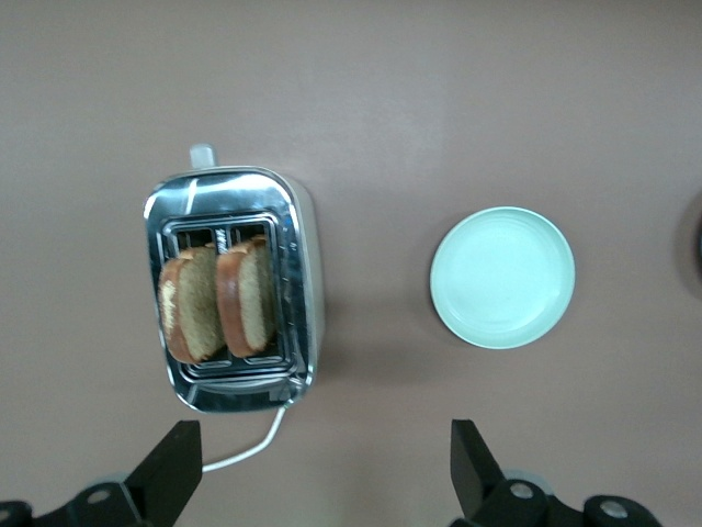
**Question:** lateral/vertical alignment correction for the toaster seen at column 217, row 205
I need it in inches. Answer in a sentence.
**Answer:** Move 4.7 inches left and 3.9 inches up.

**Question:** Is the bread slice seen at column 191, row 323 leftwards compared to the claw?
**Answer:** Yes

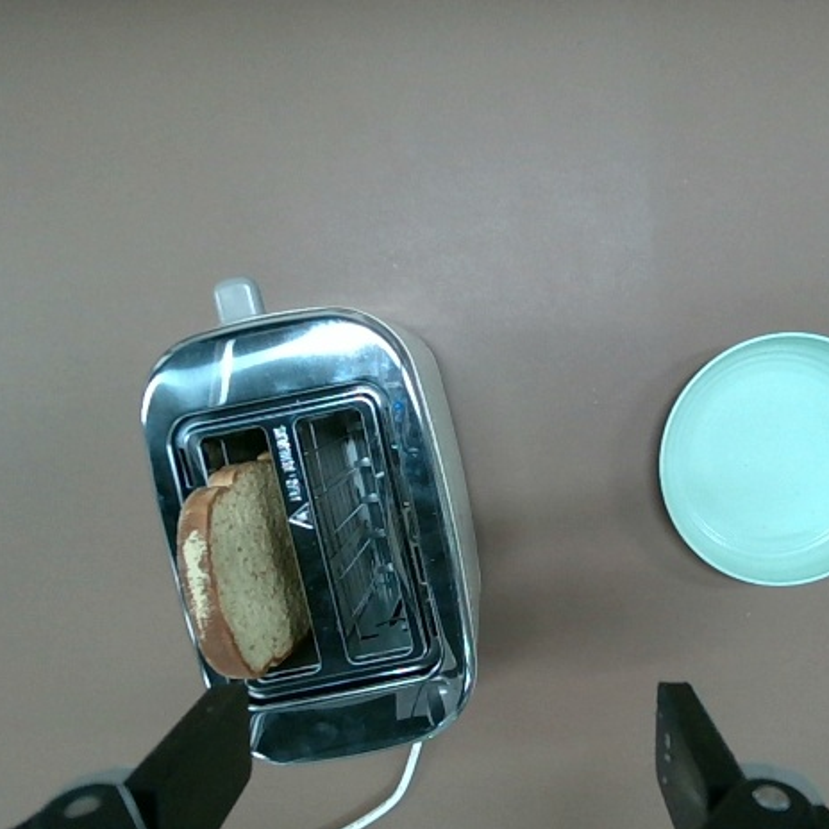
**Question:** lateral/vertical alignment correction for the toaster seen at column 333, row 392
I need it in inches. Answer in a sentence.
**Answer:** Move 3.0 inches left and 2.7 inches up.

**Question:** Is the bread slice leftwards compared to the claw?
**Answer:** Yes

